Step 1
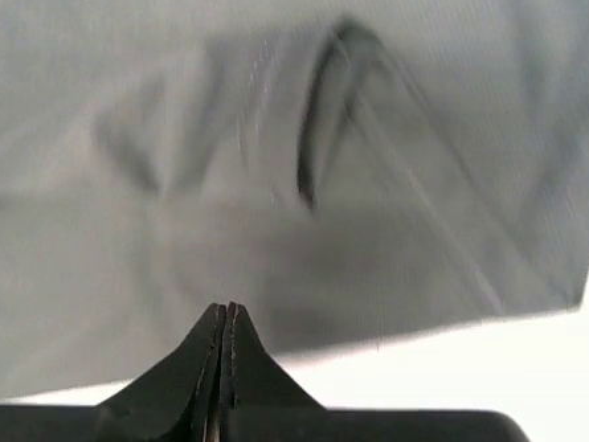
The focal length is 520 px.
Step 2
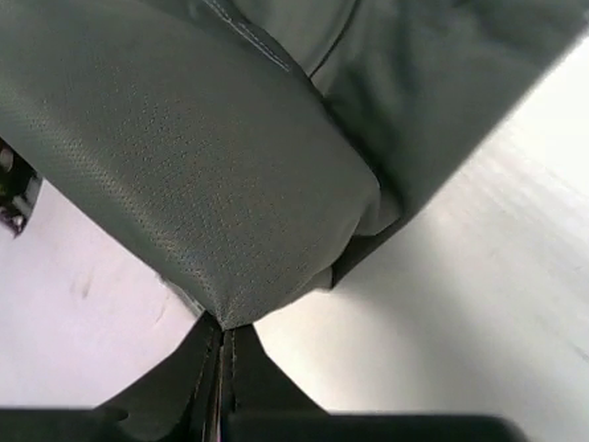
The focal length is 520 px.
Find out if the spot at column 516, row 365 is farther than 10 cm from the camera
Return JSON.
{"answer": true}
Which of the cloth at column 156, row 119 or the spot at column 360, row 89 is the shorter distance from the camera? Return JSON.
{"answer": "cloth at column 156, row 119"}
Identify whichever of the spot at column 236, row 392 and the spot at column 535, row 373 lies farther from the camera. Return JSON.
{"answer": "spot at column 535, row 373"}
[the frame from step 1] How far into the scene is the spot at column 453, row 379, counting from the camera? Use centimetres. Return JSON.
{"answer_cm": 20.1}
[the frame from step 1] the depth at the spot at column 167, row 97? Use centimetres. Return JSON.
{"answer_cm": 17.3}
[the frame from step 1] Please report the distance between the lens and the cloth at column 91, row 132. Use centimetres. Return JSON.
{"answer_cm": 17.8}
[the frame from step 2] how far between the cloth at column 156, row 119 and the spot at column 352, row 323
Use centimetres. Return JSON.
{"answer_cm": 19.7}
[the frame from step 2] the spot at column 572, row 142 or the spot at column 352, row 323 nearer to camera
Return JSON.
{"answer": "spot at column 572, row 142"}
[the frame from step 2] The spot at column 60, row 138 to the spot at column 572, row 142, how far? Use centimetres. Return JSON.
{"answer_cm": 21.2}
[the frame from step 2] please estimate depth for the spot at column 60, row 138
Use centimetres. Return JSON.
{"answer_cm": 14.8}
